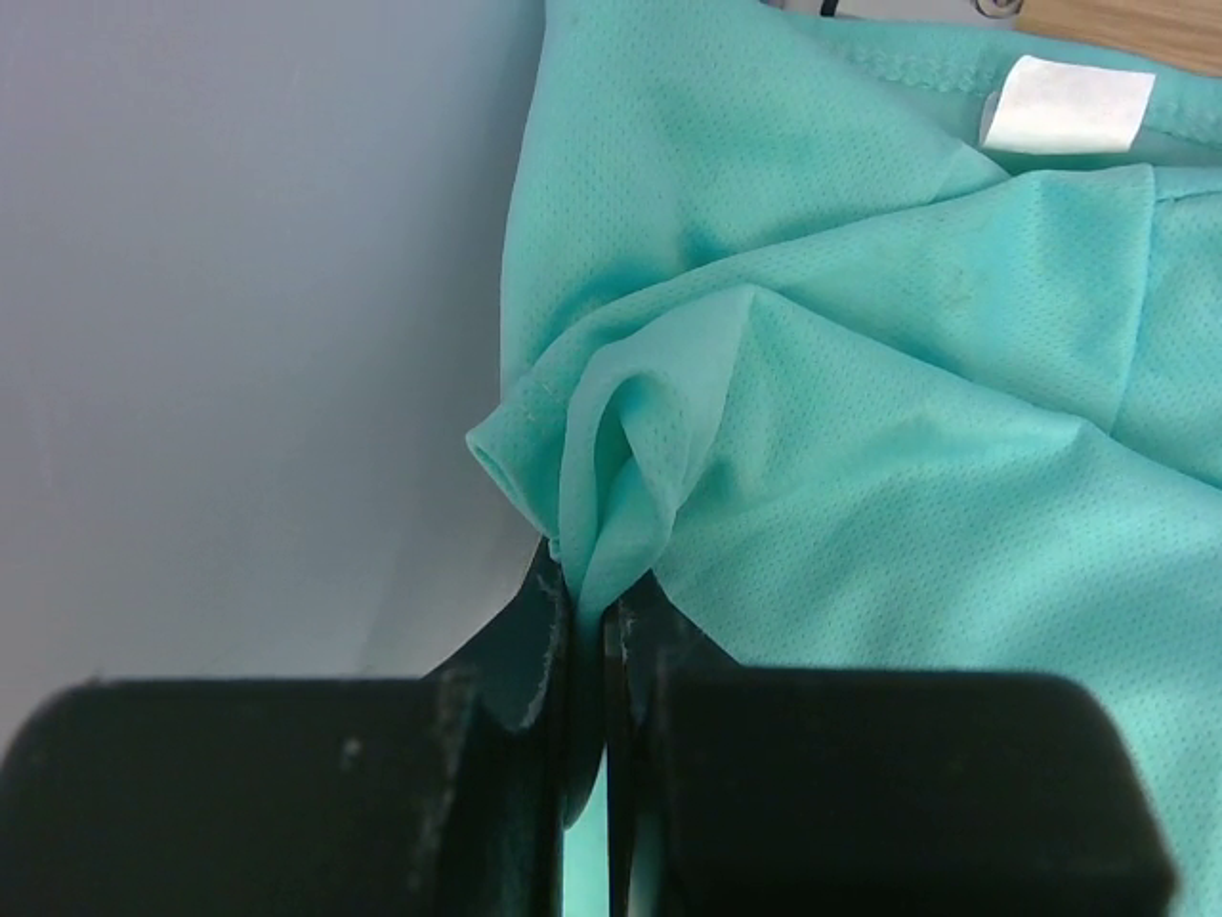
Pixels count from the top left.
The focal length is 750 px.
Prompt: Where would you grab the cloth at (x=854, y=373), its left or right side, to pull it in toward the middle of the image?
A: right B: left
Response: B

Prompt: Is the claim 'the small white label at (x=1054, y=109) is not on the left side of the photo' correct?
A: yes B: no
Response: A

Prompt: Which way must the camera pan, left or right, for the cloth at (x=854, y=373) to leave the frame without ever passing the middle?
A: left B: right
Response: A

